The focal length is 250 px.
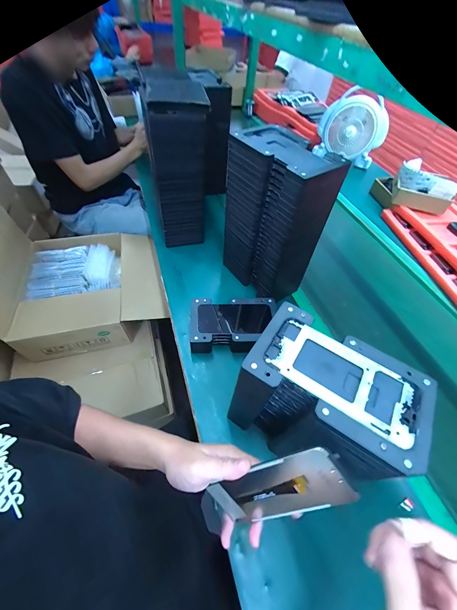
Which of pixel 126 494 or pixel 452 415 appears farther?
pixel 452 415

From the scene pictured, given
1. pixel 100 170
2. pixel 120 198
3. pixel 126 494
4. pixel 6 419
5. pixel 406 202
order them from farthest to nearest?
pixel 120 198, pixel 100 170, pixel 406 202, pixel 126 494, pixel 6 419

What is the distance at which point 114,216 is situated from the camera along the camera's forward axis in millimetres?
1060

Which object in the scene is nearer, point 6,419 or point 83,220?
point 6,419

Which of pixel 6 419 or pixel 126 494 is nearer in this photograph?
pixel 6 419

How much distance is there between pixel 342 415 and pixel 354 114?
132.7 cm

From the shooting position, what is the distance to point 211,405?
18.39 inches

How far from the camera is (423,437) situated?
0.23m

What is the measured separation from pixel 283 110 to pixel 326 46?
107.9 cm

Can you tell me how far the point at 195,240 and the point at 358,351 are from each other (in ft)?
1.88

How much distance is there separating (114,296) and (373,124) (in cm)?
124.5

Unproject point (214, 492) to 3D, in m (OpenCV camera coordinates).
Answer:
(-0.018, 0.236, 0.313)

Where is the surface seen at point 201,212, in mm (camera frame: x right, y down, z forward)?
(-73, -249, 668)

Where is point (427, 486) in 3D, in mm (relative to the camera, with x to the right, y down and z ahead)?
(342, 311, 425)

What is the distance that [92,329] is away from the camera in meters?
0.74

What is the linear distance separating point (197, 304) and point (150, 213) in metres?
0.49

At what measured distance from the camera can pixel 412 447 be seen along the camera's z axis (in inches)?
9.07

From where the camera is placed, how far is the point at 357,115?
107.7cm

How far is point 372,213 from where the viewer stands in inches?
35.31

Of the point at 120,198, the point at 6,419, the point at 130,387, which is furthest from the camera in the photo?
the point at 120,198

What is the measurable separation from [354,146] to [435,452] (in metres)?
1.18

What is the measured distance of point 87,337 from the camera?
0.76m

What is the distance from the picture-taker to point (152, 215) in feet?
2.76
